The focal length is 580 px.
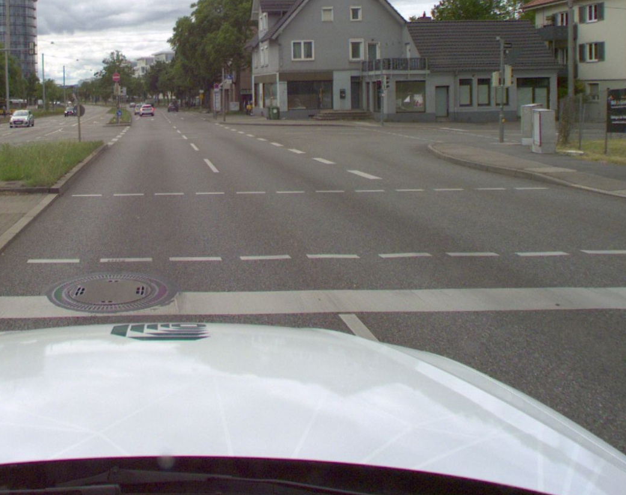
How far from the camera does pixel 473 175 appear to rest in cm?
1328

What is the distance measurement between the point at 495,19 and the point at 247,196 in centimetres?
4154

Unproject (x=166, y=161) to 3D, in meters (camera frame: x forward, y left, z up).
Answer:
(14.65, 3.70, 2.03)

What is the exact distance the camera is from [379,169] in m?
14.0

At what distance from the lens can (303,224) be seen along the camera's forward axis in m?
7.66

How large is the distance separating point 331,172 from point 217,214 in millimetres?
5464

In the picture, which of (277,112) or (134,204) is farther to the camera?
(277,112)

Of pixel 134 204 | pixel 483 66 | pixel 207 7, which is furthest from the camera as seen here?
pixel 207 7

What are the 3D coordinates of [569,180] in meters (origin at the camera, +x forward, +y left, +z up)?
(12.19, -4.43, 1.32)

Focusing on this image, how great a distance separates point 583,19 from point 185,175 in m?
45.4

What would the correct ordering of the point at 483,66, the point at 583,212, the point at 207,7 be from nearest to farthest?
the point at 583,212
the point at 483,66
the point at 207,7

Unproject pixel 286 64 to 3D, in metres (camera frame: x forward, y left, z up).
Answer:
(42.90, 1.83, 13.13)

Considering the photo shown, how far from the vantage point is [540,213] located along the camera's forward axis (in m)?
9.13

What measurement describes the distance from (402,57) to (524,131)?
20.8 metres

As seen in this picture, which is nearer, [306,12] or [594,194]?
[594,194]

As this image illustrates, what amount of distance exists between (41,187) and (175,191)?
7.53ft

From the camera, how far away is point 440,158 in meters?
16.8

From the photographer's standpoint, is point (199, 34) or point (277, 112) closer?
point (277, 112)

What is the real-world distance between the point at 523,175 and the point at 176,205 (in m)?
7.59

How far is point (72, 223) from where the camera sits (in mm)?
7142

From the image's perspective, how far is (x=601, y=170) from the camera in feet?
42.6

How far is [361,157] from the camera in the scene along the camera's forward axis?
671 inches

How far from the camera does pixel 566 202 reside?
10.1 metres
